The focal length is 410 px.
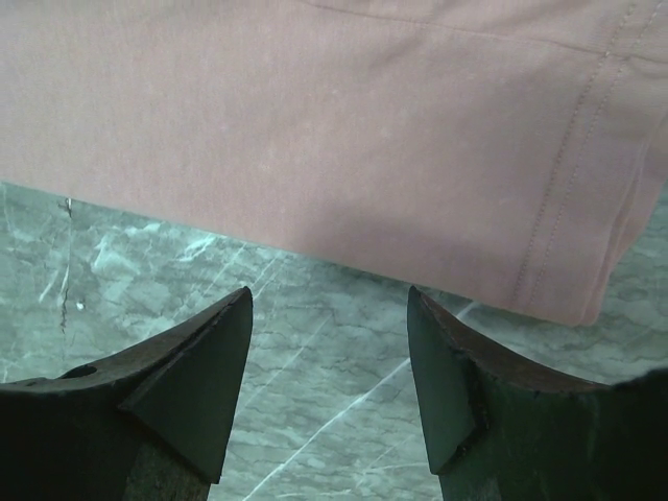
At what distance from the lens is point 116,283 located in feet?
0.659

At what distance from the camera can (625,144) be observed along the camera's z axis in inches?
5.90

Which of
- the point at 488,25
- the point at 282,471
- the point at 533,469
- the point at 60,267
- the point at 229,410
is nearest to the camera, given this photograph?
the point at 533,469

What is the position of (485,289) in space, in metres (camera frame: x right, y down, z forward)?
(0.062, 0.018, 0.177)

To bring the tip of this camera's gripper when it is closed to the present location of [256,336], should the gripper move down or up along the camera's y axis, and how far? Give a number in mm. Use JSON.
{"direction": "down", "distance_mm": 25}

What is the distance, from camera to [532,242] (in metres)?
0.167

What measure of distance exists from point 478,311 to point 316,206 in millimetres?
85

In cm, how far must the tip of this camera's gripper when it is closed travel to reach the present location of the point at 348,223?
3.9

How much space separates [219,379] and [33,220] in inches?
5.90

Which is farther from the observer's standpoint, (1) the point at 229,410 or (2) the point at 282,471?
(2) the point at 282,471

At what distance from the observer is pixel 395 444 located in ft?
0.705

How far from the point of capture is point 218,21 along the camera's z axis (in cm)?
15.2

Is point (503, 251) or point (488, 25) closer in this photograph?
point (488, 25)

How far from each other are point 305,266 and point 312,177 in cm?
4.0

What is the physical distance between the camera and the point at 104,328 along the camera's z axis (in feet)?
0.695

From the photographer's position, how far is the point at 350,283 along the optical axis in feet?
0.605

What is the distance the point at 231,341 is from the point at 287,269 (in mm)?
68

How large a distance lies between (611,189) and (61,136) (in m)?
0.228

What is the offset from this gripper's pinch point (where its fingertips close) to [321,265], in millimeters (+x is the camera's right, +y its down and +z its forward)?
(-4, -11, 34)

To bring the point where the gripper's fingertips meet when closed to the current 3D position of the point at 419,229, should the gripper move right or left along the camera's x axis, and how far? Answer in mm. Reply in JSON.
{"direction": "right", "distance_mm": 37}

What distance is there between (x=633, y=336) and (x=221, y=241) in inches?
7.30

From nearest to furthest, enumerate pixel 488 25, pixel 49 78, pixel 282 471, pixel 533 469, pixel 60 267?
pixel 533 469 < pixel 488 25 < pixel 49 78 < pixel 60 267 < pixel 282 471

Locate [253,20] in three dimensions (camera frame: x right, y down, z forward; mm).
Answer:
(-33, -85, 151)

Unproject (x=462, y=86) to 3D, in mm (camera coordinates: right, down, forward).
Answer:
(44, -60, 150)

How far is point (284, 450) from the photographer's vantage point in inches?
8.93

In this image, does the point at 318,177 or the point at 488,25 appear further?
the point at 318,177

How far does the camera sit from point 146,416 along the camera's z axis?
0.070m
